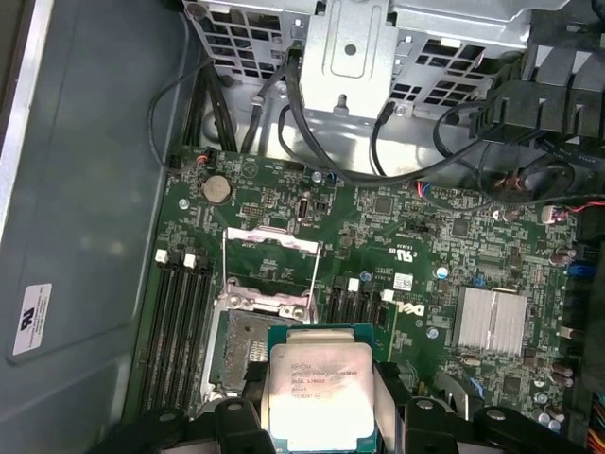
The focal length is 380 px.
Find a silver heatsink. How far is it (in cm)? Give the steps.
Location: (490, 317)
Edge pixels: (456, 316), (524, 326)
Size in the image = √((524 − 456)² + (326 − 316)²) = 69 px
True size ≈ 4.7 cm
Distance from the camera = focal length × true size / size in the image = 380 × 4.7 / 69 = 25.9 cm
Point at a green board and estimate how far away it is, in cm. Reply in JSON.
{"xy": [383, 235], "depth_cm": 27.5}
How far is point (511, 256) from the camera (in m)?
0.27
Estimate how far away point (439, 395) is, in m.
0.23
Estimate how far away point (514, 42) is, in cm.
20.2
